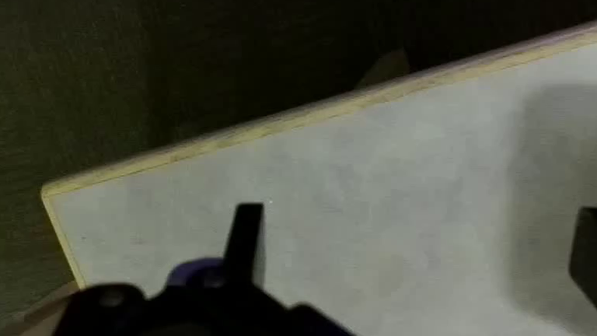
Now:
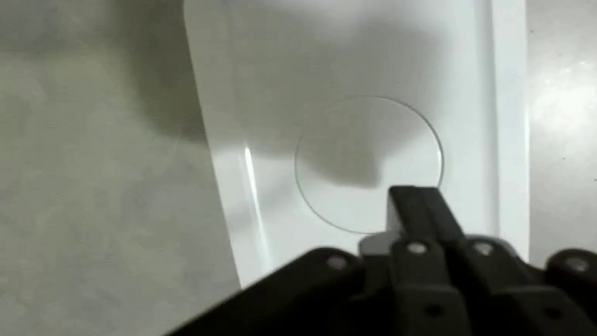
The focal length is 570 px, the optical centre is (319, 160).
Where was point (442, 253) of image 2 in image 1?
on the gripper
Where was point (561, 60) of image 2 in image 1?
out of view
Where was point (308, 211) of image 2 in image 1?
out of view
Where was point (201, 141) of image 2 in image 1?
[550, 321]
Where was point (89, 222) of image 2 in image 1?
out of view
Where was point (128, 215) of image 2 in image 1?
out of view
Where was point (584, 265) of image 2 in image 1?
on the gripper
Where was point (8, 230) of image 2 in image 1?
out of view
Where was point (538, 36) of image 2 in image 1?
out of view
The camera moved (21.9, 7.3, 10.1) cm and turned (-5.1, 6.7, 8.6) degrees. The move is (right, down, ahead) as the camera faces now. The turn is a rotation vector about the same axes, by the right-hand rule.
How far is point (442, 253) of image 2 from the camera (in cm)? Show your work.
Match in image 1: it moves with the camera, so can't triangulate
Depth by eye ≈ 12.8 cm
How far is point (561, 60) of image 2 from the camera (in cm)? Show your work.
Match in image 1: out of view, so can't triangulate
Depth by eye ≈ 34.4 cm
